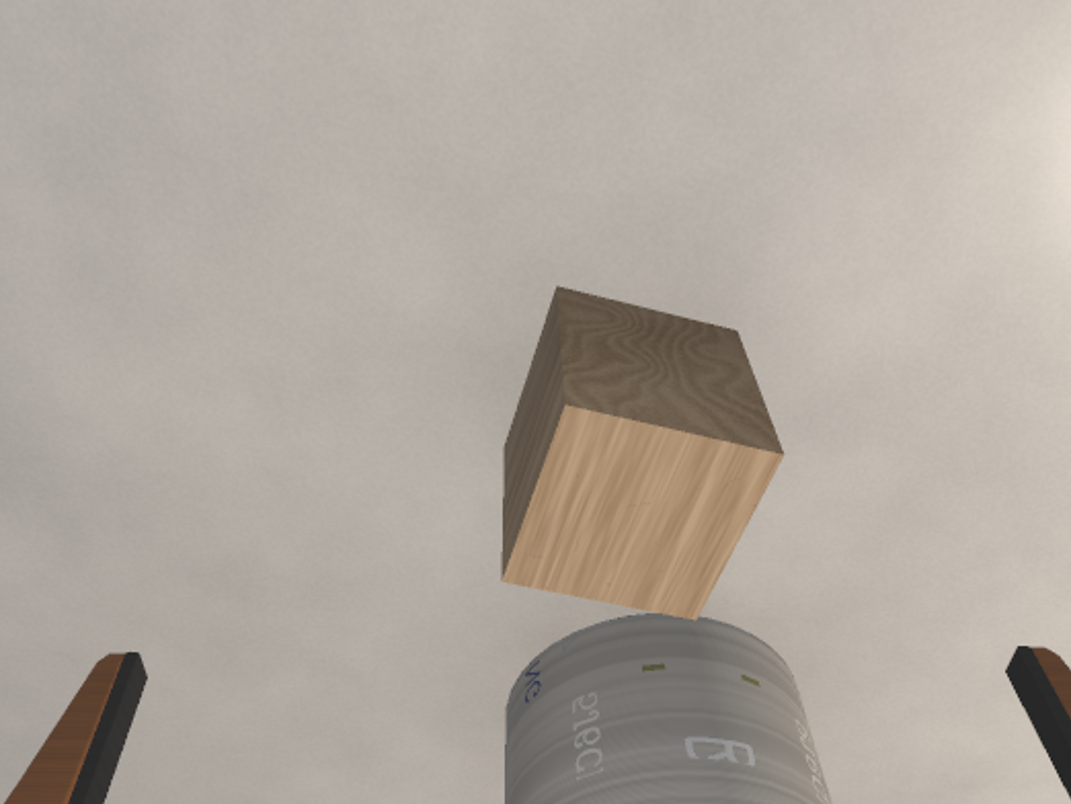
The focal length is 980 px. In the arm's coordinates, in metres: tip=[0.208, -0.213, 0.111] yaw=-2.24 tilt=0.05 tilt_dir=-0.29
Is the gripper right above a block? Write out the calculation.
Block: pixel (632, 456)
Where the gripper would land: (569, 494)
Gap right in the image ≈ 0.009 m
Gap up in the image ≈ 0.007 m
Image right, in the arm's axes = (cos(yaw), sin(yaw)) = (cos(-2.24), sin(-2.24)) = (-0.620, -0.784)
Image up, in the arm's axes = (-sin(yaw), cos(yaw)) = (0.784, -0.620)
Move = gap right · image right + gap up · image up = 0.009 · (-0.620, -0.784) + 0.007 · (0.784, -0.620) = (0.000, -0.011) m
Target = tip + move = (0.208, -0.213) + (0.000, -0.011) = (0.208, -0.224) m
Distance to move = √(0.000² + (-0.011)²) = 0.011 m
Lined up (within 0.02 m)? 0.011 < 0.02, so yes
